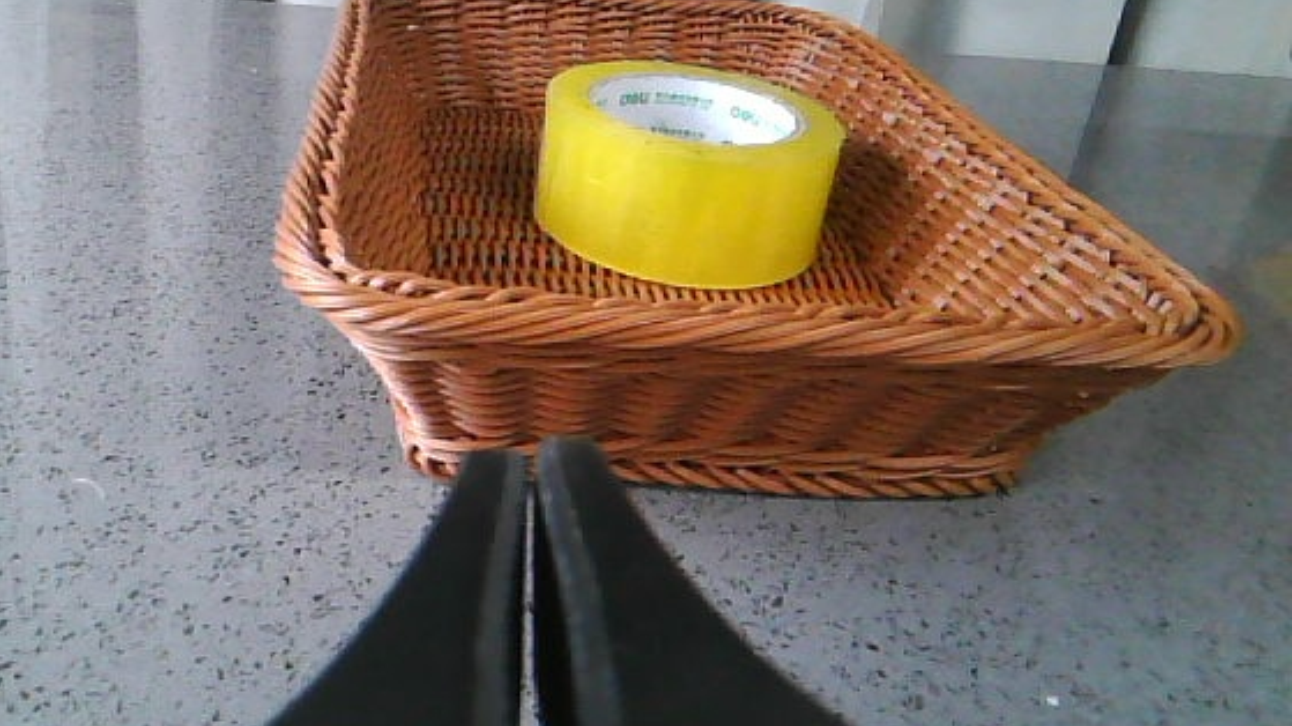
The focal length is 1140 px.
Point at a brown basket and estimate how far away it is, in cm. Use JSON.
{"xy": [826, 394], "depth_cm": 29.2}
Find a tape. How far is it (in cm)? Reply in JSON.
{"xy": [682, 174], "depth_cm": 38.5}
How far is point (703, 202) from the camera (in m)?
0.39
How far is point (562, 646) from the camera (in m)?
0.08
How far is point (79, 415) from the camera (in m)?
0.33
